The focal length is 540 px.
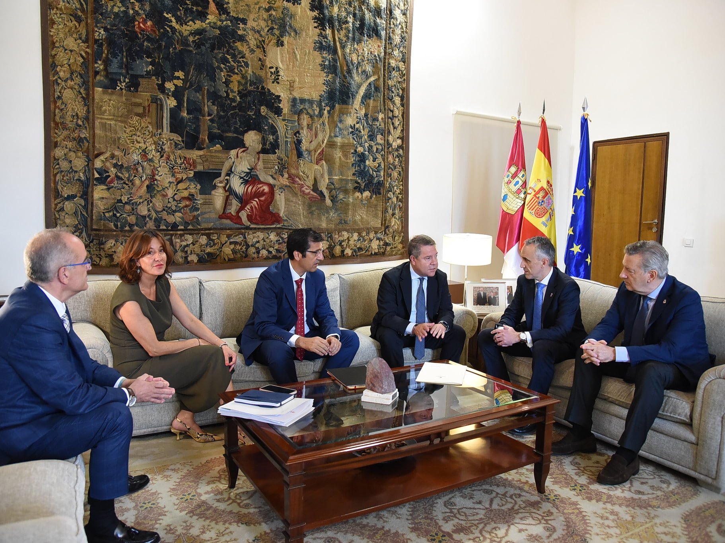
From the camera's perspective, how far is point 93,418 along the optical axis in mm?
1867

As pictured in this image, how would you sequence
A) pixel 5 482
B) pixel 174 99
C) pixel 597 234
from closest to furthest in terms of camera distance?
pixel 5 482, pixel 174 99, pixel 597 234

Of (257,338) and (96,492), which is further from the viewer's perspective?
(257,338)

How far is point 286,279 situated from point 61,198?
5.04ft

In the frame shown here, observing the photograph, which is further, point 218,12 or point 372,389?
point 218,12

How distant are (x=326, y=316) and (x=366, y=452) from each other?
1.48 m

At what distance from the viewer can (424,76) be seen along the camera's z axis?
492cm

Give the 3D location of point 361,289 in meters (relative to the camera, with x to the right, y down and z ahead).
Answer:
(-0.01, 0.13, 4.07)

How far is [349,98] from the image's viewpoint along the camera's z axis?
4.44 metres

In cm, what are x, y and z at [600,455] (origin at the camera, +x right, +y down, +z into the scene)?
(127, 98, 290)

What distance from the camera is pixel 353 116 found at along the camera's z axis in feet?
14.7

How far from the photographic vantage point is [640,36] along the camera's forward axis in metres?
5.77

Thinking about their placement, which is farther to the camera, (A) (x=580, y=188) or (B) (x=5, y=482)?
(A) (x=580, y=188)

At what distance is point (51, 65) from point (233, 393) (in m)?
2.43

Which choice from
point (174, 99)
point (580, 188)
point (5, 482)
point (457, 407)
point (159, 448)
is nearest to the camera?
point (5, 482)

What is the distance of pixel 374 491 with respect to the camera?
6.97ft

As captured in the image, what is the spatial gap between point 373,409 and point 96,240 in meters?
2.31

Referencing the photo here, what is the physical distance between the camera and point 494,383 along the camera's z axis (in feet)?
8.88

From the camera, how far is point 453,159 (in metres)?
5.15

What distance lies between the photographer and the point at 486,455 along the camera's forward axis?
2.47 meters

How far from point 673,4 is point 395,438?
565cm

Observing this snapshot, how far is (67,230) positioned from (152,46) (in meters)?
2.15

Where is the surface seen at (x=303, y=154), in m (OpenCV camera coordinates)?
(-0.46, -0.91, 4.23)
